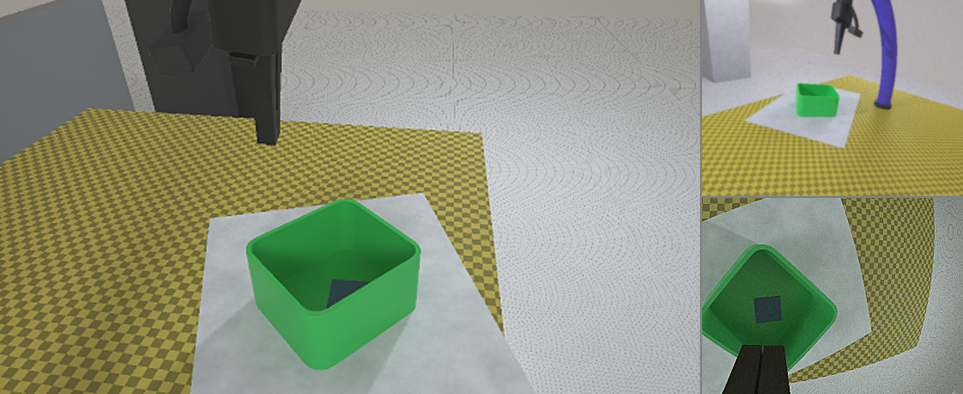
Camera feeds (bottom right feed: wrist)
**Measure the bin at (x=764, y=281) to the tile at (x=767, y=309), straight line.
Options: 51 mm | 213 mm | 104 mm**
51 mm

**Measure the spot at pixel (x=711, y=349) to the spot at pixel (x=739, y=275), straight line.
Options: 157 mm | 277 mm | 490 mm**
157 mm

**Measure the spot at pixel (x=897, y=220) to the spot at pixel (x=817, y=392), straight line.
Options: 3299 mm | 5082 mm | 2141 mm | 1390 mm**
1390 mm

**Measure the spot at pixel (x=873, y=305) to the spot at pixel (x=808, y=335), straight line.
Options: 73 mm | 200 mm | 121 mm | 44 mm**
200 mm

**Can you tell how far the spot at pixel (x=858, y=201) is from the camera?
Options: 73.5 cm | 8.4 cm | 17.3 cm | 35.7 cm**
35.7 cm

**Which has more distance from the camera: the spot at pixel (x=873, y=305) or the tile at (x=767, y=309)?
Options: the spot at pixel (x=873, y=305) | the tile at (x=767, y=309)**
the spot at pixel (x=873, y=305)

